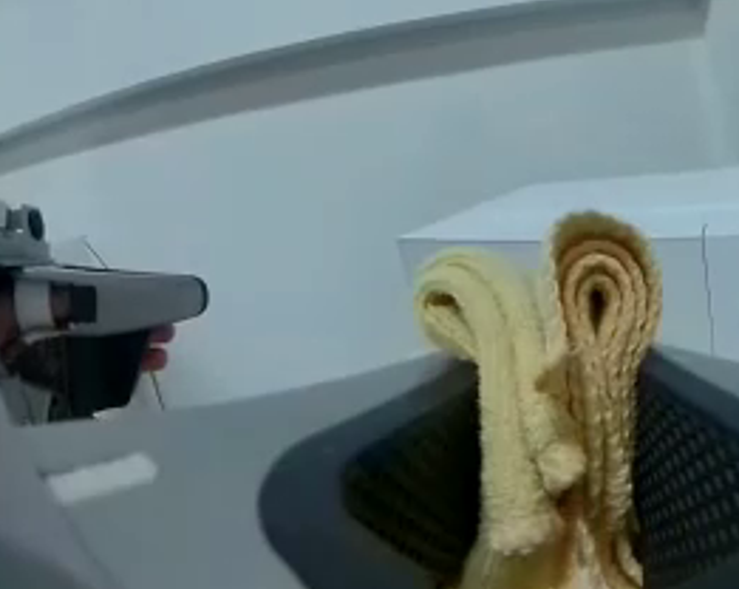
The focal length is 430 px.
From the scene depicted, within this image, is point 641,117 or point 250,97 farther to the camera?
point 250,97

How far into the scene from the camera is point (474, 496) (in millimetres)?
111

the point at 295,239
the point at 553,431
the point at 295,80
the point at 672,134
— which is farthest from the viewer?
the point at 295,239

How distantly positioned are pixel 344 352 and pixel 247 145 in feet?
2.770

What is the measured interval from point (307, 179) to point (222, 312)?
0.701 meters

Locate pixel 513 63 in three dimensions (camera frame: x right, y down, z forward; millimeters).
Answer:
(424, -738, 1212)

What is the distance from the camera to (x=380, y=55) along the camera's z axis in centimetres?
135.3

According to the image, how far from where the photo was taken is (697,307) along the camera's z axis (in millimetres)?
287

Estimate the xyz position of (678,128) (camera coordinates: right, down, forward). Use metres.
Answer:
(0.989, -0.510, 1.090)

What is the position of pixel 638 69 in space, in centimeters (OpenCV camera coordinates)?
(83.3, -71.0, 106.8)

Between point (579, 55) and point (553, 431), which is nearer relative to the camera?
point (553, 431)

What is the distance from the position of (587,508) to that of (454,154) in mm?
1408

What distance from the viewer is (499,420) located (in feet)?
0.327

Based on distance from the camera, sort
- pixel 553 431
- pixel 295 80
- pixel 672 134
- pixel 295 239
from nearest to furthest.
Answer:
pixel 553 431 → pixel 672 134 → pixel 295 80 → pixel 295 239

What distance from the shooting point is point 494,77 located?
1.252m

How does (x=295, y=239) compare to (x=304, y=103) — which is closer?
(x=304, y=103)

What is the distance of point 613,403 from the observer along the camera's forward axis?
9.4cm

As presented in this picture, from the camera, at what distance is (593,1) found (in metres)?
0.995

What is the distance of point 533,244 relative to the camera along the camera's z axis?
0.388 metres

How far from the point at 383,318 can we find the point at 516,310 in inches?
63.24

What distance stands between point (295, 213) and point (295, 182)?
0.113 metres

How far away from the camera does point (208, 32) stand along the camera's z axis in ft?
4.634

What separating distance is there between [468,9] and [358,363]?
134.5 cm
